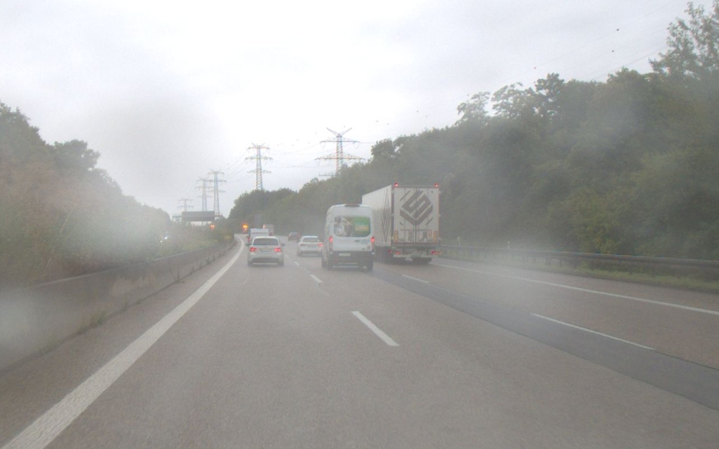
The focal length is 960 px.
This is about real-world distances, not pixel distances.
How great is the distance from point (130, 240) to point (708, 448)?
14.3m

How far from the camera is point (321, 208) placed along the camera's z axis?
162 ft

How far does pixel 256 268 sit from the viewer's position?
44.4 metres

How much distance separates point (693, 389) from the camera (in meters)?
9.98

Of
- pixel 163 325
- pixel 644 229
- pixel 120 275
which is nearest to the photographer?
pixel 163 325

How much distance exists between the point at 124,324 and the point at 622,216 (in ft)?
106

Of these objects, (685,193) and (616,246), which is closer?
(685,193)

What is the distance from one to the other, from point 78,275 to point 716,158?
26.1m

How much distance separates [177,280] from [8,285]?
1845cm

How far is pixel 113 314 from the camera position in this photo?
17321 millimetres

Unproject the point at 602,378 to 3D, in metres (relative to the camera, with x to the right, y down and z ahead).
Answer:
(2.64, 1.60, 10.65)

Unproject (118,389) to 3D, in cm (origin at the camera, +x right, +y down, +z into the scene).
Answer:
(-243, 158, 955)

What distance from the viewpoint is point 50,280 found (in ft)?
49.2

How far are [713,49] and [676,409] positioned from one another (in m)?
30.7

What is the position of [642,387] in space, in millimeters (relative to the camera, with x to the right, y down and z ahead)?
(2926, 1611, 10193)

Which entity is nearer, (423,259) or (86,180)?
(86,180)

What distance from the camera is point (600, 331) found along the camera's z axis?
16059 mm

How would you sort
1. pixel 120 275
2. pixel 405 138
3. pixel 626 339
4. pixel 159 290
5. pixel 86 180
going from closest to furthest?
pixel 626 339, pixel 120 275, pixel 86 180, pixel 159 290, pixel 405 138

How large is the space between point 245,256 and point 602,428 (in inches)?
1462

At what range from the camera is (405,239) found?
4930 centimetres

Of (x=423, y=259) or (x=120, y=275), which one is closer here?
(x=120, y=275)

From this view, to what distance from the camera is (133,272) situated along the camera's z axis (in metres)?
21.3

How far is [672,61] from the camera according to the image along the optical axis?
36.8 metres
